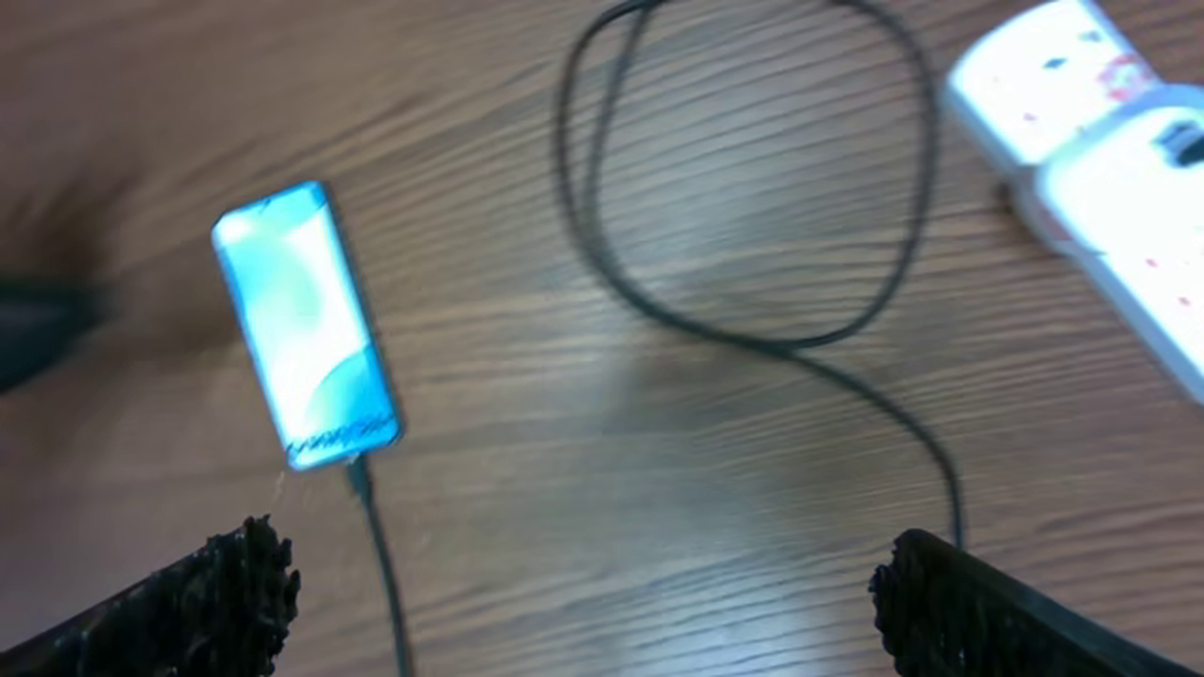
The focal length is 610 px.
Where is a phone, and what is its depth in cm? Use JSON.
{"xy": [305, 322], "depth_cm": 35.2}
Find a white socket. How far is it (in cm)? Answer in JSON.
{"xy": [1110, 130], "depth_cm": 24.6}
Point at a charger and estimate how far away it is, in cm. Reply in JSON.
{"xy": [753, 339], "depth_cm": 32.4}
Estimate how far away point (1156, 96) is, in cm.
24.4
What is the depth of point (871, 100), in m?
0.306
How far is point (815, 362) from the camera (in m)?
0.320
